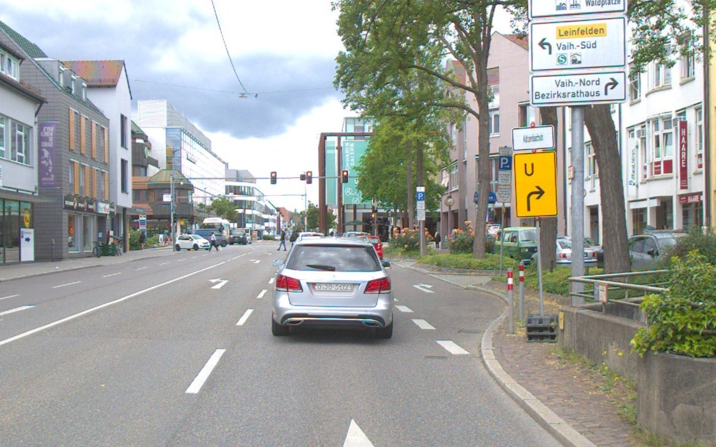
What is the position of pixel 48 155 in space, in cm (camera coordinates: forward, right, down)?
(4291, -1559, -325)

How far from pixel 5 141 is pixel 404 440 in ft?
120

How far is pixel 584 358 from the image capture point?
9.97 meters

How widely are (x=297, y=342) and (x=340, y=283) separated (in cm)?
113

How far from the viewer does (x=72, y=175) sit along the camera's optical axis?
162 feet

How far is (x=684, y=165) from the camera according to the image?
4073 cm

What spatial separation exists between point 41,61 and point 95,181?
781 cm

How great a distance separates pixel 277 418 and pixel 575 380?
3.33 metres

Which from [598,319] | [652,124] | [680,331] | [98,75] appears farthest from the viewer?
[98,75]

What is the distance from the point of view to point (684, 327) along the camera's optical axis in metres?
6.05

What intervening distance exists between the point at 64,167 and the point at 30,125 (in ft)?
18.2

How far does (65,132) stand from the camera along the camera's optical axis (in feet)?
157

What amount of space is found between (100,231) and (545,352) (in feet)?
165

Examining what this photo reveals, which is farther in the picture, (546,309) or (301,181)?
(301,181)

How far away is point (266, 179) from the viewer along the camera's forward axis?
73.5m

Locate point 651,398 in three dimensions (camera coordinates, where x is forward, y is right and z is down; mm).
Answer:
(6591, 2230, 1271)

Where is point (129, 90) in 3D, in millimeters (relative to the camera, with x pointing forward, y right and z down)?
(65564, -17559, -9698)

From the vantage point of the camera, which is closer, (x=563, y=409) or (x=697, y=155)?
(x=563, y=409)

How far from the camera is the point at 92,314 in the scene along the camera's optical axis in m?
15.6

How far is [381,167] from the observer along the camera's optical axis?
202ft

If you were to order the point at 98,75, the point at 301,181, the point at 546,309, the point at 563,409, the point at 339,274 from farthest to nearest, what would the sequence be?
the point at 301,181 → the point at 98,75 → the point at 546,309 → the point at 339,274 → the point at 563,409

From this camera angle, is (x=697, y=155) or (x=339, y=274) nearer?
(x=339, y=274)

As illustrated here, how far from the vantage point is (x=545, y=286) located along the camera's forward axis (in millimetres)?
20229
